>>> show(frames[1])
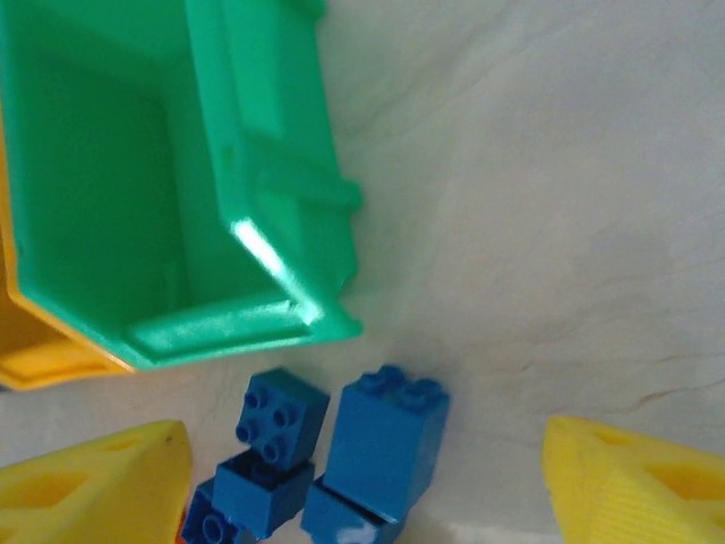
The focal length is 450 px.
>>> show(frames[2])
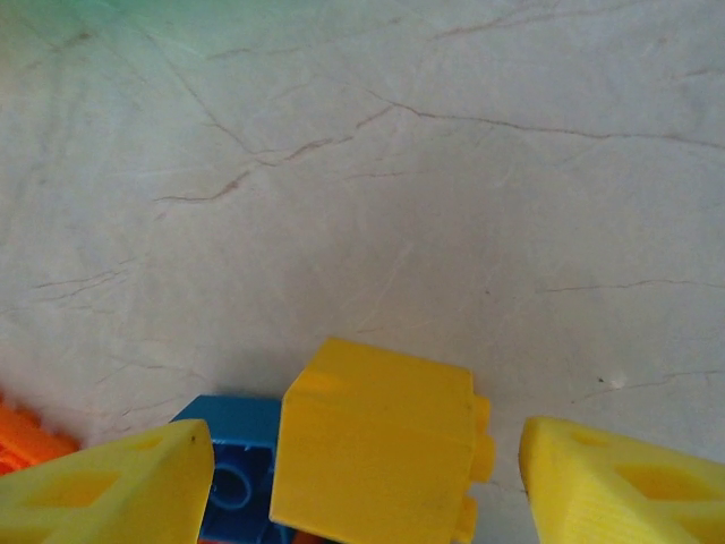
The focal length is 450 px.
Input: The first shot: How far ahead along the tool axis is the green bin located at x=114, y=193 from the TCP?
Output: About 13.4 cm.
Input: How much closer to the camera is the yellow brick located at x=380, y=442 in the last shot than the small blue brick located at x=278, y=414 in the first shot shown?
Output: 10.1 cm.
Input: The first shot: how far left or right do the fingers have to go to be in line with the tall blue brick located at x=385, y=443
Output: Right: 0.8 cm.
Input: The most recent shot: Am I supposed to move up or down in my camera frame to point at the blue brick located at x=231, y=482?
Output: Down.
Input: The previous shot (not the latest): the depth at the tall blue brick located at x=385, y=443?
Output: About 15.1 cm.
